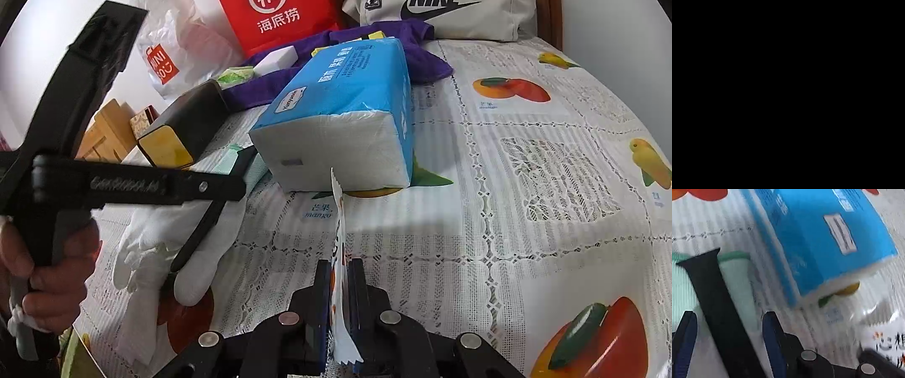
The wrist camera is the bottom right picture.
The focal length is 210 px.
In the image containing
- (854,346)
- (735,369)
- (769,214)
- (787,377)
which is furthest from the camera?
(854,346)

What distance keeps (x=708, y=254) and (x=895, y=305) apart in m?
0.196

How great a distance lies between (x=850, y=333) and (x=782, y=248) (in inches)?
3.64

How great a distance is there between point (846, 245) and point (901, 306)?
140 millimetres

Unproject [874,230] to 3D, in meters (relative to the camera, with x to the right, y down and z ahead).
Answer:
(0.065, -0.036, 0.137)

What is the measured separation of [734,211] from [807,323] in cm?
11.3

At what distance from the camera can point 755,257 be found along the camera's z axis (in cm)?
15.9

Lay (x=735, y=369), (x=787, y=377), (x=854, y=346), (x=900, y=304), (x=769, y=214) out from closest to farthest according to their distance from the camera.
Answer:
(x=787, y=377) < (x=735, y=369) < (x=769, y=214) < (x=854, y=346) < (x=900, y=304)

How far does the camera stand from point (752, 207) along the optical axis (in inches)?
6.45

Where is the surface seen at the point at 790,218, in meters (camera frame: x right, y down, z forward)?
(0.003, -0.039, 0.120)

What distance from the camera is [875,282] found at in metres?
0.202

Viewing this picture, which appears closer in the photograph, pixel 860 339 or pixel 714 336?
pixel 714 336

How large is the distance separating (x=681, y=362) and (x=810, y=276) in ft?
0.266

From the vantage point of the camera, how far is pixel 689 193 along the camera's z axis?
156 mm

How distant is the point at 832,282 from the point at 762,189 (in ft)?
0.270

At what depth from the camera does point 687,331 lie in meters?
0.090

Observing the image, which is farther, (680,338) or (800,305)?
(800,305)

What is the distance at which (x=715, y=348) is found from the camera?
121 millimetres

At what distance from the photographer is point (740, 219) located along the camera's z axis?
0.167m

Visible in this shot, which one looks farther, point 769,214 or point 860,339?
point 860,339

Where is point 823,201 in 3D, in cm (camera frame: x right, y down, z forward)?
(2.5, -5.2, 12.5)

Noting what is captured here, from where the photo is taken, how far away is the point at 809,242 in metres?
0.114

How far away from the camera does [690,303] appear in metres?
0.121
